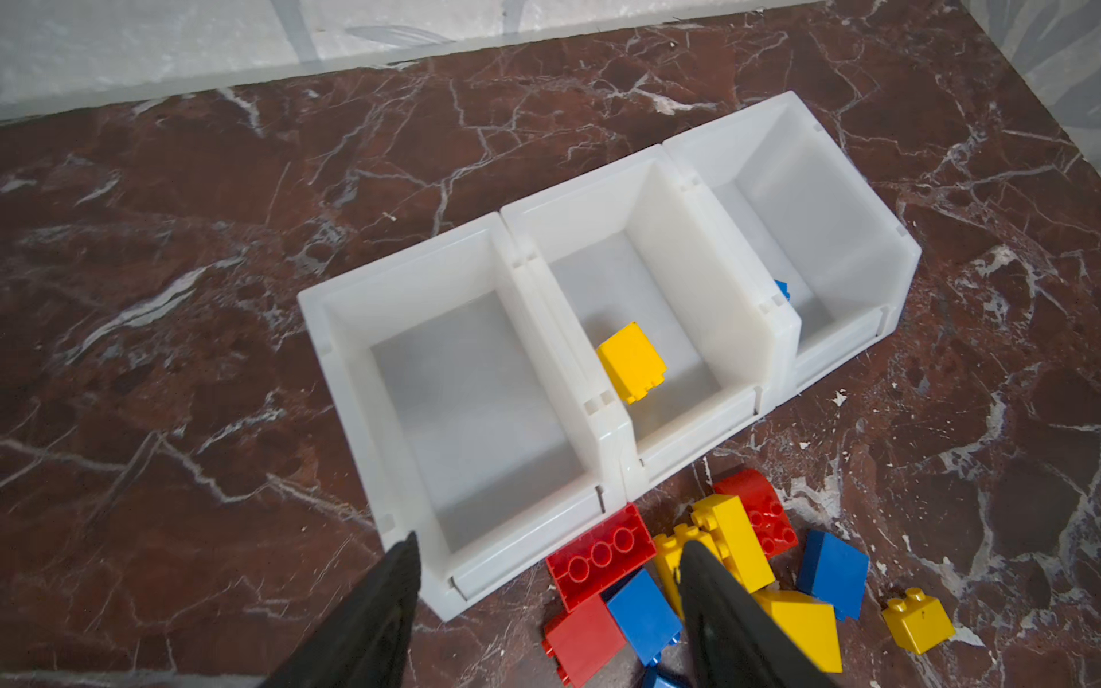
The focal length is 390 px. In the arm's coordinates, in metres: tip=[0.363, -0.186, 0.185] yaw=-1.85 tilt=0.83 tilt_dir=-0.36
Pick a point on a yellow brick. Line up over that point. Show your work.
Yellow brick: at (631, 362)
Going straight down, the gripper lands at: (524, 526)
Offset right in the picture ≈ 0.070 m
Offset up in the picture ≈ 0.094 m
Picture right, in the arm's axes = (cos(yaw), sin(yaw)) = (cos(-1.85), sin(-1.85)) = (-0.276, -0.961)
Picture up, in the arm's axes = (-sin(yaw), cos(yaw)) = (0.961, -0.276)
Move = offset right * picture right + offset up * picture up = 0.070 * (-0.276, -0.961) + 0.094 * (0.961, -0.276) = (0.071, -0.093) m
New position = tip + move = (0.363, -0.186) + (0.071, -0.093) = (0.434, -0.279) m
Length of the move = sqrt(0.071^2 + (-0.093)^2) = 0.117 m
Lined up to begin with (within 0.02 m)? 0.117 >= 0.02, so no
